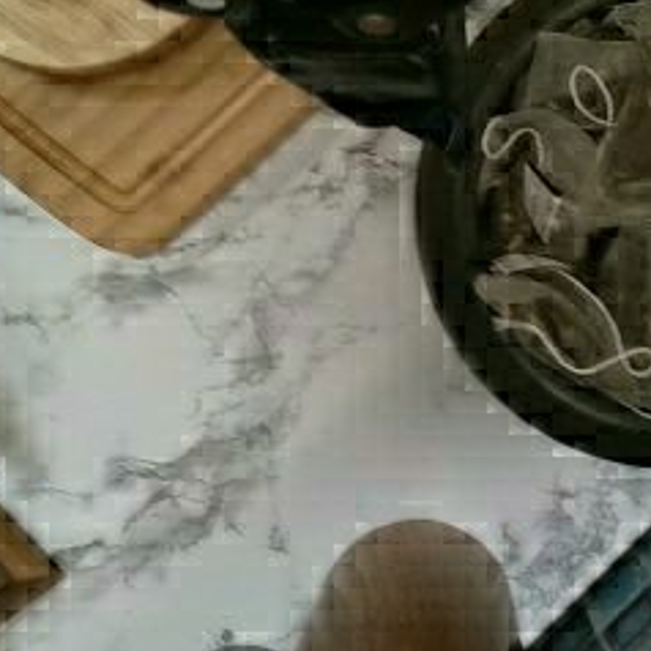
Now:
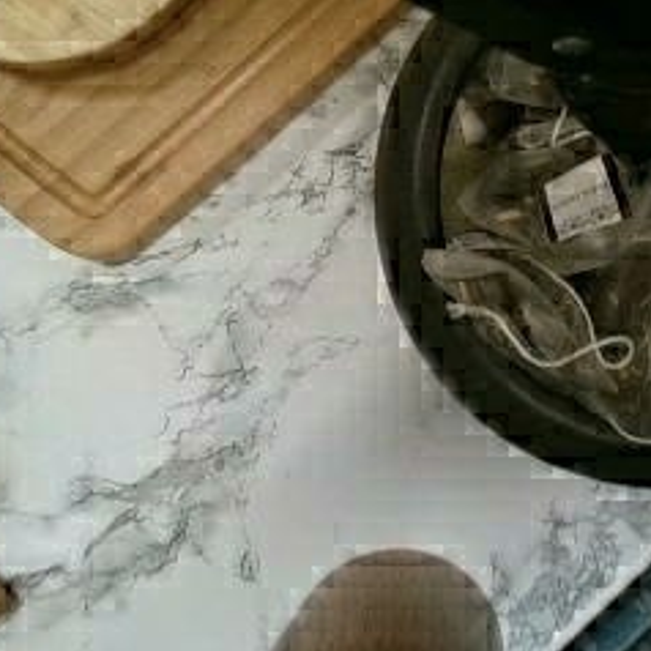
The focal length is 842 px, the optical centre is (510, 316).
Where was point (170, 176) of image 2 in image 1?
[195, 176]
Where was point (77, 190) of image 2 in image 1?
[109, 187]
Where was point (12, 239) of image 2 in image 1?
[42, 232]
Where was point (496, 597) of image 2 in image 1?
[507, 562]
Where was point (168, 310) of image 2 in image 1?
[195, 299]
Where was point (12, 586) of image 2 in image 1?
[55, 561]
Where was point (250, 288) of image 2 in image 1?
[273, 278]
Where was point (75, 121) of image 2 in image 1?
[104, 121]
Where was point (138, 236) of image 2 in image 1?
[164, 235]
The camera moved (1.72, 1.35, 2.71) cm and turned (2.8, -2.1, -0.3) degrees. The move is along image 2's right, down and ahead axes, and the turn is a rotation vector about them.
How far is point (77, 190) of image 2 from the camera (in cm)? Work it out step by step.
Match in image 1: (109, 187)
Lens distortion: small
With the camera's turn undone = (109, 187) rotated by (-2.8, 2.1, 0.3) degrees = (149, 229)
Shift in x = 149 - 77 = 72 px
Pixels from centre = 149 - 510 = -361 px
Depth = (focal length · move right - pixels from centre · move ahead) / shift = (842 · 1.72 - (-361) · 2.71) / 72 = (1448.24 - (-978.31)) / 72 = 2426.55 / 72 = 33.7 cm
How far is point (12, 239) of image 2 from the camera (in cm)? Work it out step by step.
Match in image 1: (42, 232)
Lens distortion: small
With the camera's turn undone = (42, 232) rotated by (-2.8, 2.1, 0.3) degrees = (84, 272)
Shift in x = 84 - 12 = 72 px
Pixels from centre = 84 - 510 = -426 px
Depth = (focal length · move right - pixels from centre · move ahead) / shift = (842 · 1.72 - (-426) · 2.71) / 72 = (1448.24 - (-1154.46)) / 72 = 2602.7 / 72 = 36.1 cm
